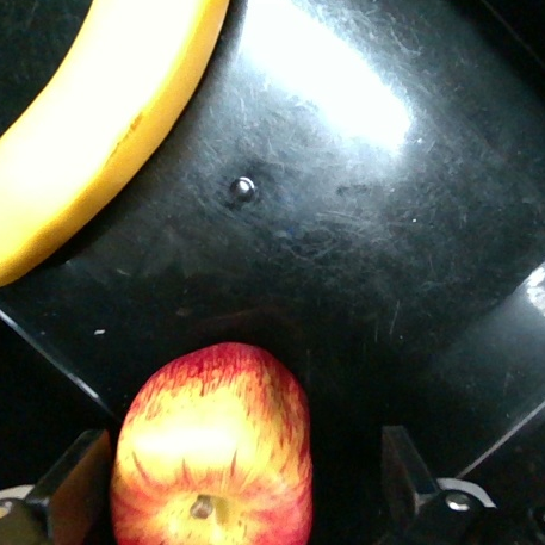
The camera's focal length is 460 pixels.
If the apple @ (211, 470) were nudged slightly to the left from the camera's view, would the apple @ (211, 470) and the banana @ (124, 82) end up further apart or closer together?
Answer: Closer together
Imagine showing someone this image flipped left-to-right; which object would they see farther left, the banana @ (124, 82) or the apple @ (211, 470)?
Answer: The apple
